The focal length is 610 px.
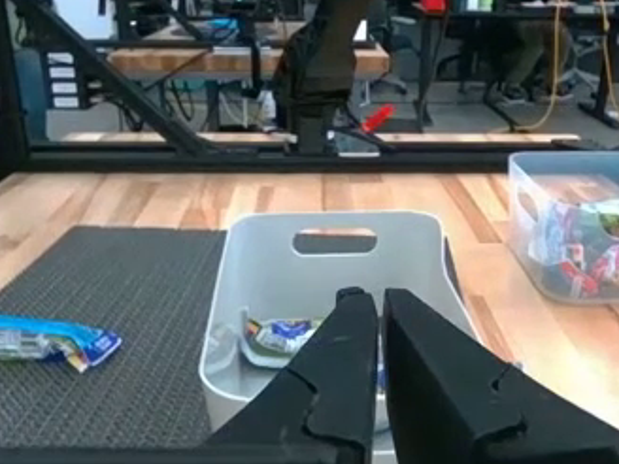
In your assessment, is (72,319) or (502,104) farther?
(502,104)

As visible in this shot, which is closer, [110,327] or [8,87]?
[110,327]

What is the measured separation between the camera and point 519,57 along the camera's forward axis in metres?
3.813

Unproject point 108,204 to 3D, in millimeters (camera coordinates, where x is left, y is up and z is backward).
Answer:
(215, 30, -668)

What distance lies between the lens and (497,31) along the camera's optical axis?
3774mm

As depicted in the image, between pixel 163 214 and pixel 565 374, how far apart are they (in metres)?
0.415

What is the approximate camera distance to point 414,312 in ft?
0.311

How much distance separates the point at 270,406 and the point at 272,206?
59.5 cm

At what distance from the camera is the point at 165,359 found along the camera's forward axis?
1.316 feet

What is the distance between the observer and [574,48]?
377.7 centimetres

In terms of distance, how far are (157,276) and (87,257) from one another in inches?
3.04

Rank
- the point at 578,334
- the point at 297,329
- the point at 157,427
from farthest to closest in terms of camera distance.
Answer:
the point at 578,334 > the point at 297,329 > the point at 157,427

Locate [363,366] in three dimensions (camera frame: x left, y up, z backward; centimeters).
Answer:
(-0.7, -1.7, -7.6)

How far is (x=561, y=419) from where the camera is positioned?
0.063m

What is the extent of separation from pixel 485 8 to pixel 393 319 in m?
3.728

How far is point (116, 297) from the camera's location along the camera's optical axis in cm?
47.6

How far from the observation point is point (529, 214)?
0.497m
